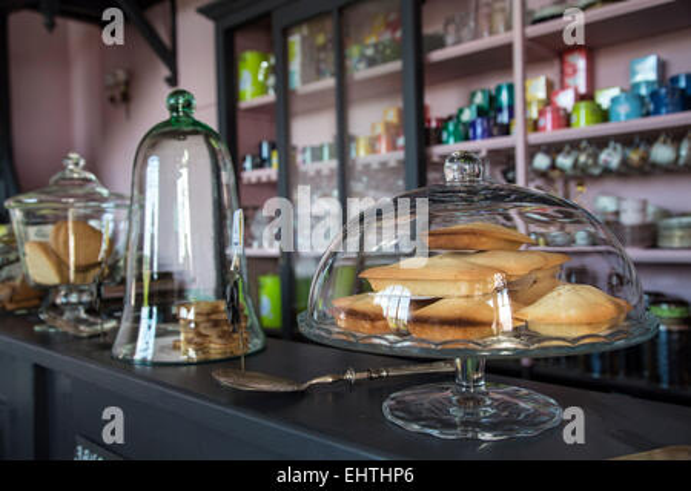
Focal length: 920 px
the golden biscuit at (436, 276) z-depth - 75 centimetres.
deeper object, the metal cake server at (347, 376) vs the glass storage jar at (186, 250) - The glass storage jar.
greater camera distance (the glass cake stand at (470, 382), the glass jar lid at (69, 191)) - The glass jar lid.
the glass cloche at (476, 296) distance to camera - 74 centimetres.
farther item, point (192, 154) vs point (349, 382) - Point (192, 154).
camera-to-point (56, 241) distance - 126 centimetres.
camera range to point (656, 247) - 184 centimetres.
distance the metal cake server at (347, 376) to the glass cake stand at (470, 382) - 13 centimetres.
